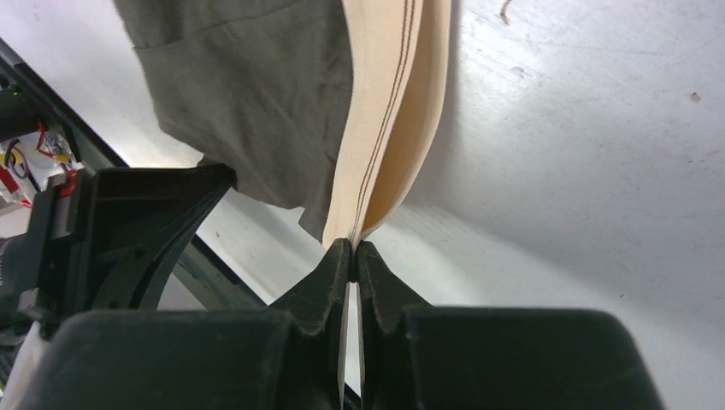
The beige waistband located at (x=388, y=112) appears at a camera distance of 13 cm.
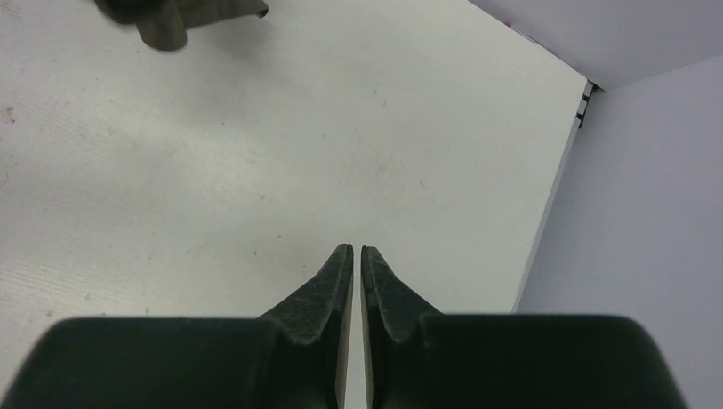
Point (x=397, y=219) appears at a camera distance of 46 cm.
